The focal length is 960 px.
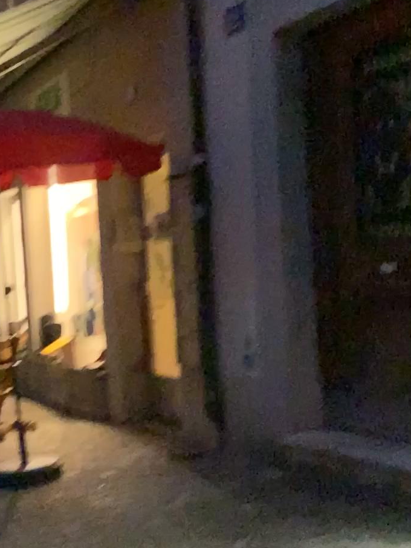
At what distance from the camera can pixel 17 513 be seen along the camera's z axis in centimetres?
464

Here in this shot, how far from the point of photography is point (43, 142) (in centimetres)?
483

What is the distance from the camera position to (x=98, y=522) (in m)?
4.39

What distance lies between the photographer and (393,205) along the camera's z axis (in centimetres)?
484

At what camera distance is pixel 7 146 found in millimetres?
4819
